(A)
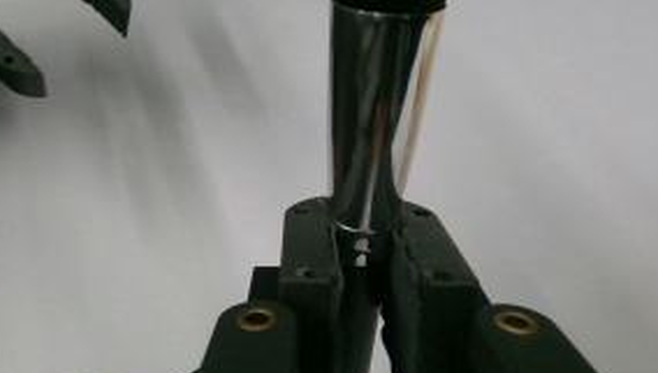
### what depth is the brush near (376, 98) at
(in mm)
73

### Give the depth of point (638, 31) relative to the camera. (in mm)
272

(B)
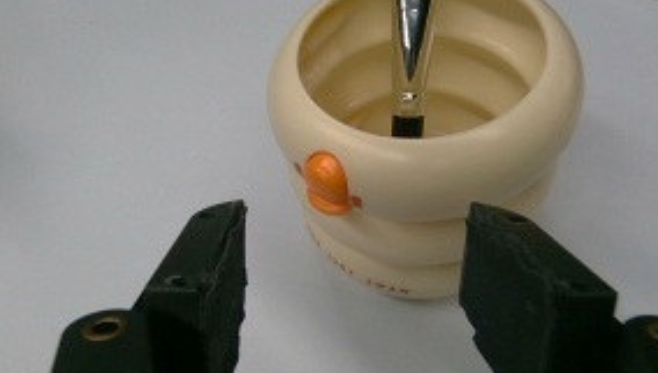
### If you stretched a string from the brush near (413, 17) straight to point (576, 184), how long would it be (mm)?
118

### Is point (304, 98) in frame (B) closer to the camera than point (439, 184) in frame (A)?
yes

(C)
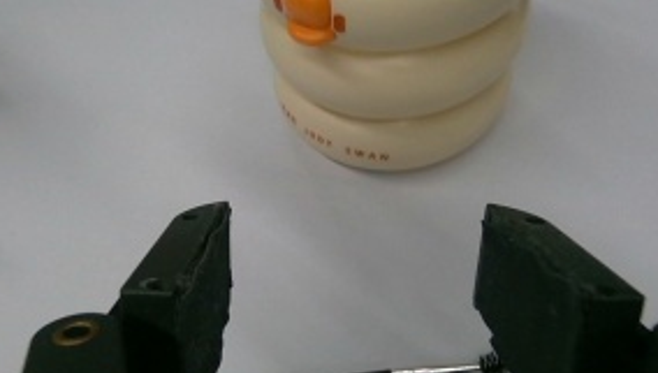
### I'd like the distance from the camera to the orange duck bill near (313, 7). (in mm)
148

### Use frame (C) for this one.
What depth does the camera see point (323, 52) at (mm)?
169

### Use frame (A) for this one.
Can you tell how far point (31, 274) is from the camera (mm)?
254

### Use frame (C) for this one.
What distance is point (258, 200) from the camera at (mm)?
217

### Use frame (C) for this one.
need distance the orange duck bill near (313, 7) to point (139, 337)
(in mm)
110

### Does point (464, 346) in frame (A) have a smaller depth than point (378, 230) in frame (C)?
yes

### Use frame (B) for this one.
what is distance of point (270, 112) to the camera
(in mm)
170

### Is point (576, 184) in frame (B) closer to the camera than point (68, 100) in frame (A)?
yes

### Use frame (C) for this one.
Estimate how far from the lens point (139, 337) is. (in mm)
69

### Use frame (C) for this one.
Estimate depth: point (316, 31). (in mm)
154

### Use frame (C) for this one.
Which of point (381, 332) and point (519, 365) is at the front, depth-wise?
point (519, 365)

